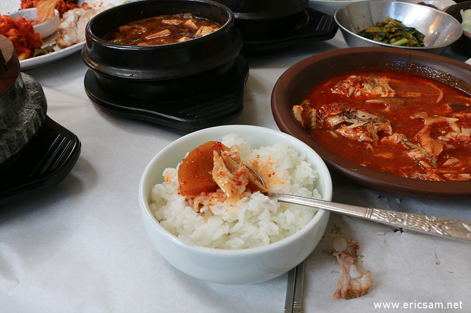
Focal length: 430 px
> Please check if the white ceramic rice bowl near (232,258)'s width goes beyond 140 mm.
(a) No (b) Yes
(a)
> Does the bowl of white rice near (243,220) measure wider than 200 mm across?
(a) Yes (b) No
(b)
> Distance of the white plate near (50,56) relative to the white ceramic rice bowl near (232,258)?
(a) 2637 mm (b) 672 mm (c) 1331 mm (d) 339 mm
(d)
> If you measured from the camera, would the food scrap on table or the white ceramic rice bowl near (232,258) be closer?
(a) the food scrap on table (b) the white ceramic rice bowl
(b)
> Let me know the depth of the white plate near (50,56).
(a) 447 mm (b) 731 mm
(a)
